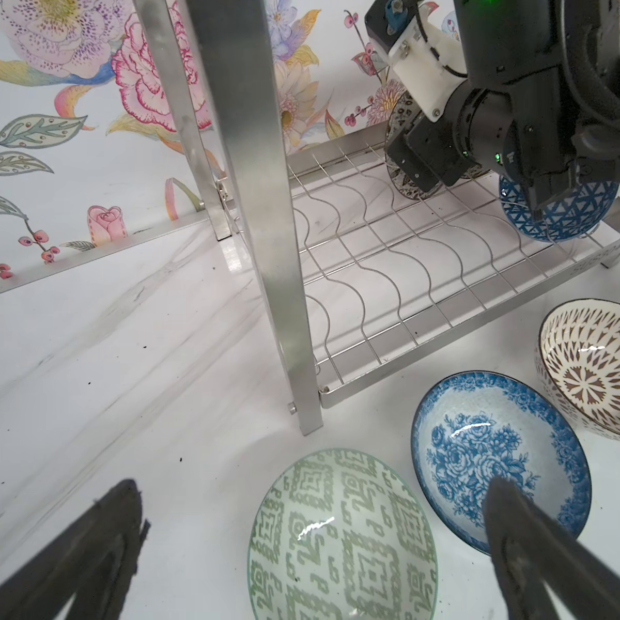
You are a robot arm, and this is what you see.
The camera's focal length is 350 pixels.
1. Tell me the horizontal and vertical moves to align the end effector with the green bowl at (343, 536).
25 millimetres to the right, then 183 millimetres down.
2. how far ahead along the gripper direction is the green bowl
About 101 millimetres.
